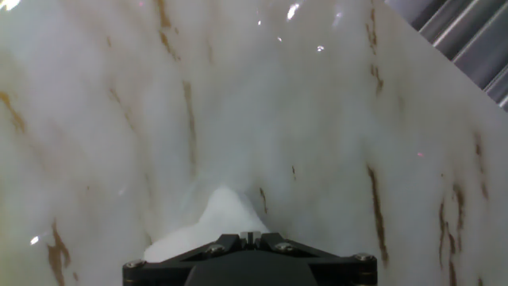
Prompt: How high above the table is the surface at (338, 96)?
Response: 0mm

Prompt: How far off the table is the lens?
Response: 310mm

